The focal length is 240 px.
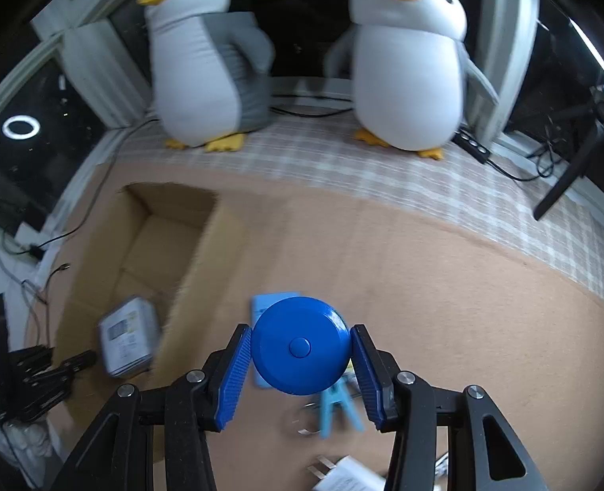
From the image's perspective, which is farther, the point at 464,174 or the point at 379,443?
the point at 464,174

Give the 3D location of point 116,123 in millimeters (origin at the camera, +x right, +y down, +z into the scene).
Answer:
(-463, -325, 430)

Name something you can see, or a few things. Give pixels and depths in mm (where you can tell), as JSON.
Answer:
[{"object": "light blue clip", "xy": [326, 415], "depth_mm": 142}, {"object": "clear-lidded tin", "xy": [127, 342]}, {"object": "white plug adapter", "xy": [345, 485]}, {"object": "cardboard box", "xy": [168, 245], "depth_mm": 245}, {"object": "tan mat", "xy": [438, 293], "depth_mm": 181}]

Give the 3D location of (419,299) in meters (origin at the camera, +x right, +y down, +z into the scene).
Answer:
(0.097, 0.043, 0.182)

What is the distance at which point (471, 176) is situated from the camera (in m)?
0.228

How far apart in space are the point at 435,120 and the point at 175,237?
30.1 cm

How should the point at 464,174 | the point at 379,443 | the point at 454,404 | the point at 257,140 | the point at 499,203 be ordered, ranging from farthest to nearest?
the point at 257,140 > the point at 464,174 > the point at 499,203 > the point at 379,443 > the point at 454,404

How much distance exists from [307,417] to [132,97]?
68.5 centimetres

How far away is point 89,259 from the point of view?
20.2 centimetres

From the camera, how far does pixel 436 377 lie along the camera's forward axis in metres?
0.151

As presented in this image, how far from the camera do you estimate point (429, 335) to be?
16.8 centimetres

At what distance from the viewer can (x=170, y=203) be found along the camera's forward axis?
0.233m

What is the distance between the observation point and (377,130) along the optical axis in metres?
0.236

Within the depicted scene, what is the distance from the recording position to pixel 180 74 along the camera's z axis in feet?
0.711

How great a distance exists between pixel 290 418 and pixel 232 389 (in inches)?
4.76

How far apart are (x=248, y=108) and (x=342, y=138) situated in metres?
0.126

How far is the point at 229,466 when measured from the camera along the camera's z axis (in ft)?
0.462

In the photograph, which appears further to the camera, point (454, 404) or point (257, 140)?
point (257, 140)
